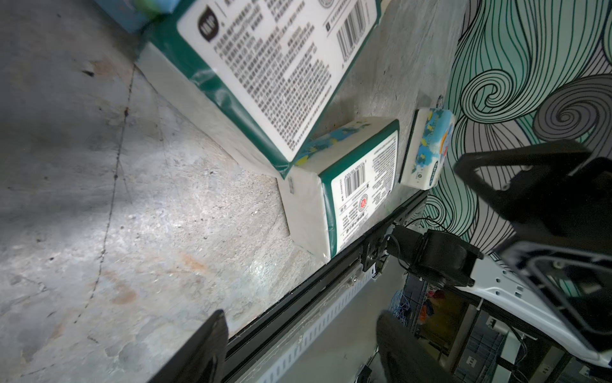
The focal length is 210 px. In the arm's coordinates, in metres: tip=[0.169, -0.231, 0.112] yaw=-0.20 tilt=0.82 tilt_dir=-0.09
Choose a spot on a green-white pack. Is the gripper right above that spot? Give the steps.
Green-white pack: pixel (247, 63)
Spot straight below the gripper: (201, 229)
Gap right in the picture ≈ 0.013 m
Gap up in the picture ≈ 0.098 m
Picture right, in the arm's axes = (cos(yaw), sin(yaw)) = (cos(-0.20), sin(-0.20)) = (0.980, -0.199)
Picture up, in the arm's axes = (-sin(yaw), cos(yaw)) = (0.199, 0.980)
Move = gap right * picture right + gap up * picture up = 0.013 * (0.980, -0.199) + 0.098 * (0.199, 0.980) = (0.032, 0.093) m
Target = tip + move = (0.169, -0.231) + (0.032, 0.093) = (0.201, -0.138) m
Length of the move = sqrt(0.032^2 + 0.093^2) = 0.098 m
Lined up (within 0.02 m)? 0.098 >= 0.02, so no
